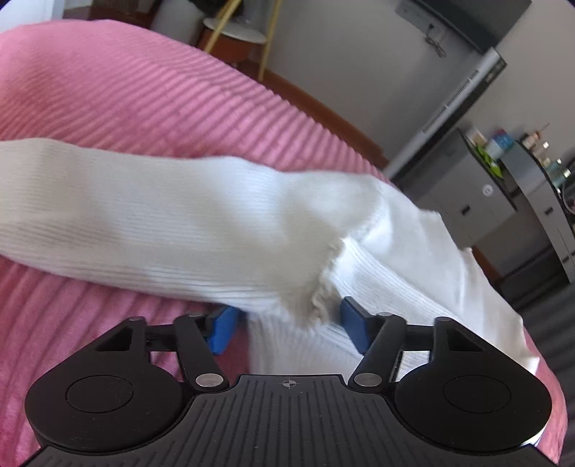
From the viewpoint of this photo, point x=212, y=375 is 0.06 m away.
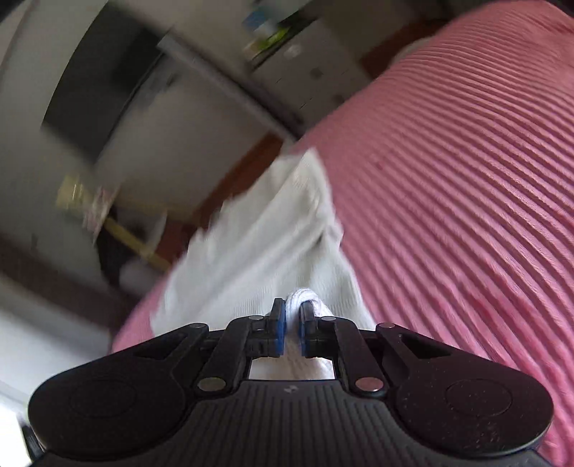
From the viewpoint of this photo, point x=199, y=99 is 1.36 m away.
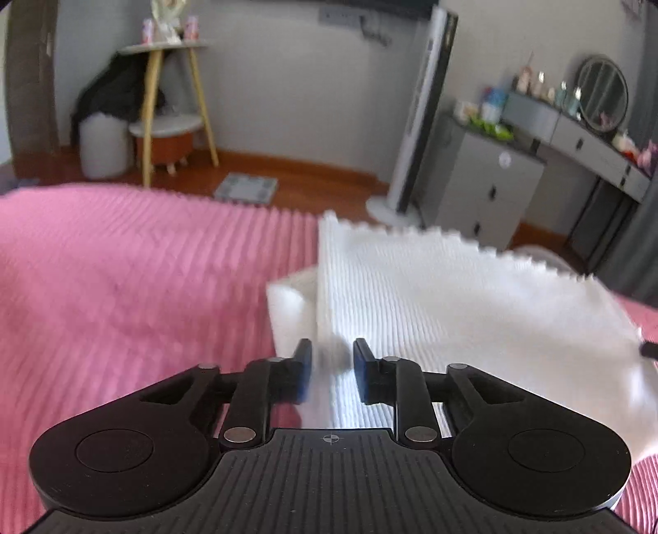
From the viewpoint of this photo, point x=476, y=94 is 1.10 m away.
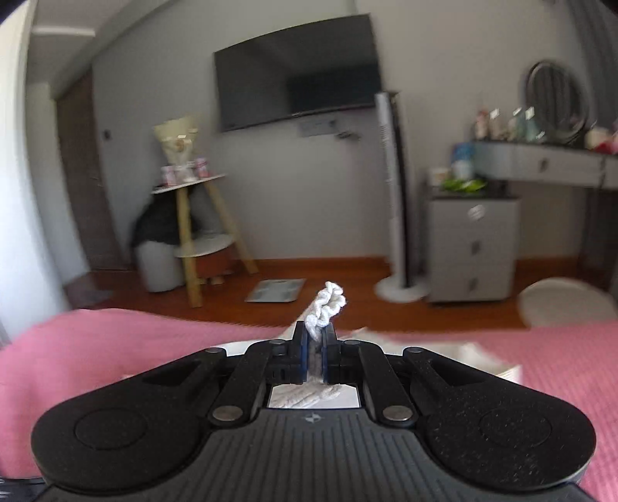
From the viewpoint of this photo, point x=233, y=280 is 1.82 m away.
